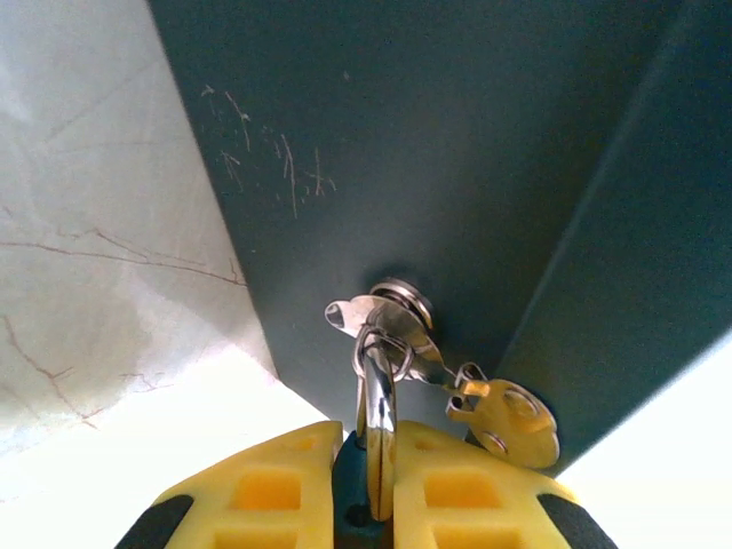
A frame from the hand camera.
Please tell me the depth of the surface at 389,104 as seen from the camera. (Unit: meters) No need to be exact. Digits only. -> 0.05
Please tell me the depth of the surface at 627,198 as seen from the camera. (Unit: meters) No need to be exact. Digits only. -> 0.04
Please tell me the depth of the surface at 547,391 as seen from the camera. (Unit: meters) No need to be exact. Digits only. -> 0.06
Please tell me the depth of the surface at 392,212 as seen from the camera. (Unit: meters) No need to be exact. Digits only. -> 0.06
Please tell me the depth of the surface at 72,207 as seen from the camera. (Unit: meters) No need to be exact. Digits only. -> 0.06
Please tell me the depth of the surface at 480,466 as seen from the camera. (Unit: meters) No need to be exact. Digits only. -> 0.07
